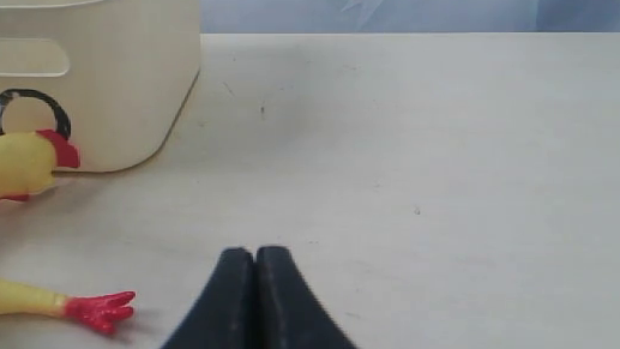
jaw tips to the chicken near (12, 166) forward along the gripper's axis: 27.5 cm
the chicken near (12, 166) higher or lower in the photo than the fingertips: higher
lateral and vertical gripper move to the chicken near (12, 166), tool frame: 16.3 cm to the left / 9.1 cm down
